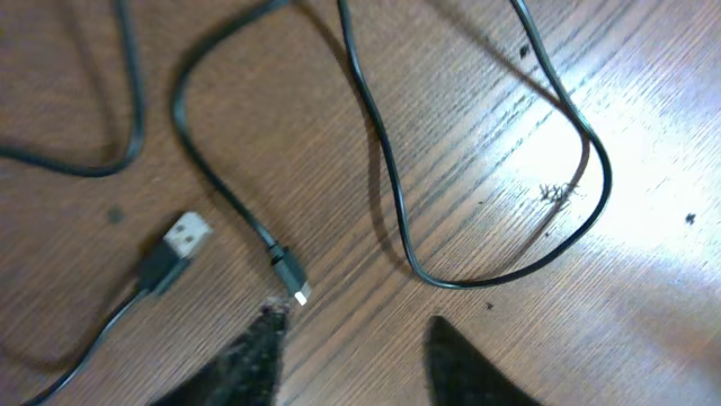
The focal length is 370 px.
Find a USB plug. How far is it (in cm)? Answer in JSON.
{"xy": [163, 265], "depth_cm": 13.4}
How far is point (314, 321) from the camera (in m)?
0.156
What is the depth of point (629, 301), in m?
0.195
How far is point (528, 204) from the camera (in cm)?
16.9
